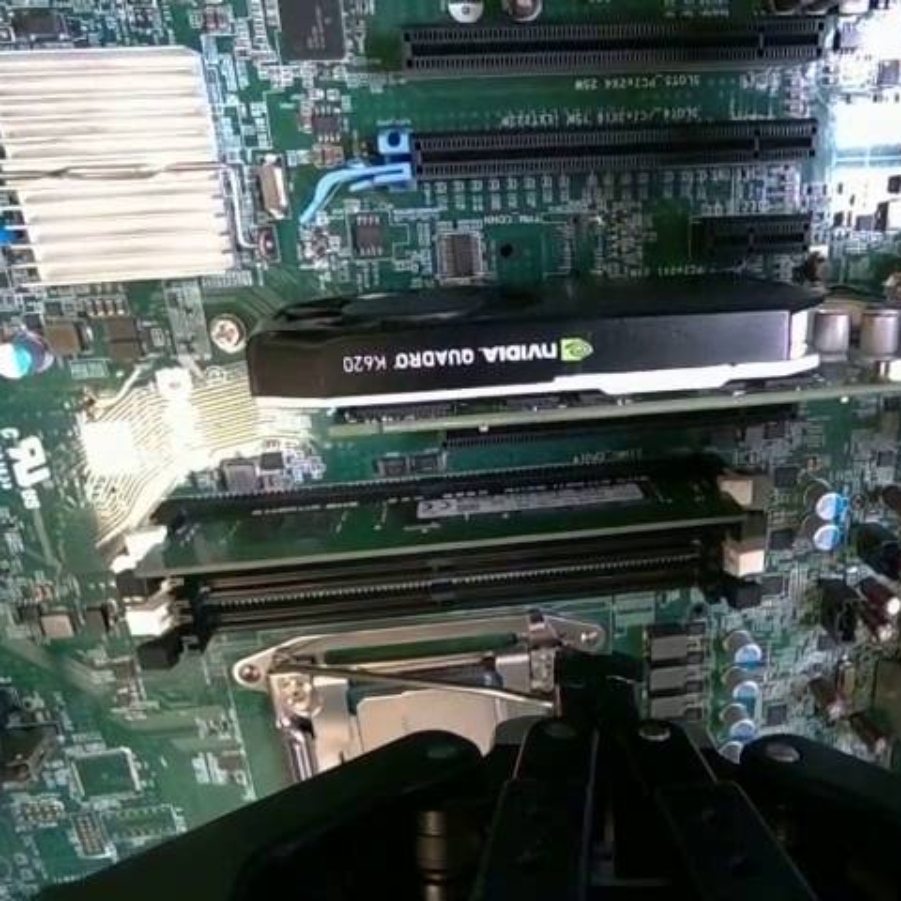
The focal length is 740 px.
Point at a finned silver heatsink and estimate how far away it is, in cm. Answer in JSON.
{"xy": [96, 162], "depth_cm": 14.8}
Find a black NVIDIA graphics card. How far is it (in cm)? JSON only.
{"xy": [539, 342], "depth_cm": 10.9}
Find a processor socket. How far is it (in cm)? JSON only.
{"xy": [408, 674], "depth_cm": 20.2}
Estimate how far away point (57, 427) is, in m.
0.173
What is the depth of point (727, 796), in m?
0.086
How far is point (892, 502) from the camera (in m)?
0.203
